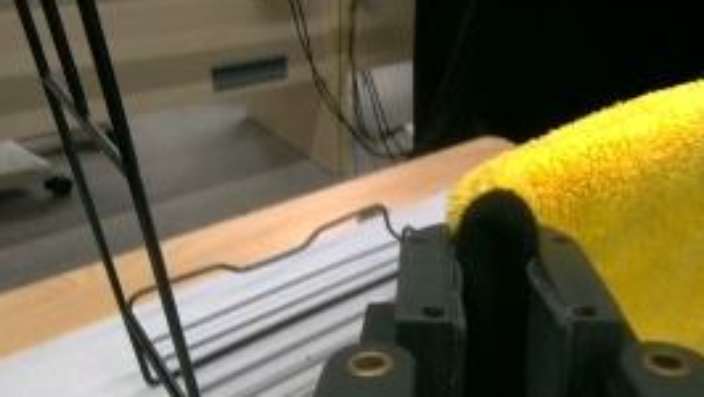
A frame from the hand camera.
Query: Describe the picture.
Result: A dark gripper is next to a fluffy yellow cloth, with a black wire rack on a white surface with a wooden edge and a floor and cables in the background.
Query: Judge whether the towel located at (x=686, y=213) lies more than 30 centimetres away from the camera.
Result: No.
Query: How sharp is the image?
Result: Somewhat blurry and low resolution
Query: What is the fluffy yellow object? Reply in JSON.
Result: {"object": "towel"}
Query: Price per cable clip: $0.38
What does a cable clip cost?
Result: A cable clip costs $0.38.
